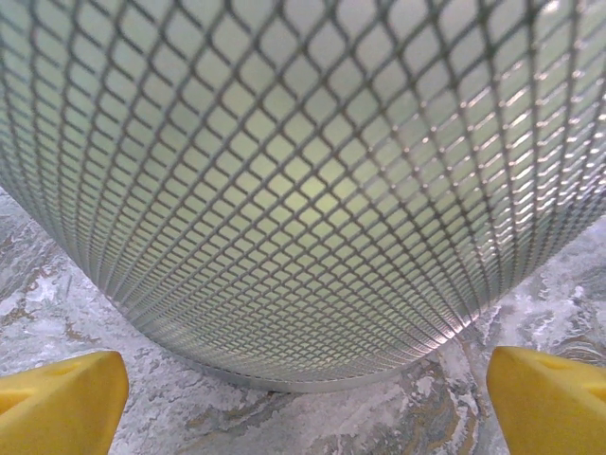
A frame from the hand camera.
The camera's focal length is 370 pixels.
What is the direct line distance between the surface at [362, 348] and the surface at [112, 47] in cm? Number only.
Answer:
8.9
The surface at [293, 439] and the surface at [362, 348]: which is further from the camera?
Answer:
surface at [293, 439]
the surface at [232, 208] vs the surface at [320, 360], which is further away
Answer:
surface at [320, 360]
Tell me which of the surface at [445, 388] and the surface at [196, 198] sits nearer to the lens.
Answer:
surface at [196, 198]
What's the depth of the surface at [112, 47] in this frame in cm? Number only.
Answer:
4.5
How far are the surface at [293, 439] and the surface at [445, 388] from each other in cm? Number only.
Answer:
6.4
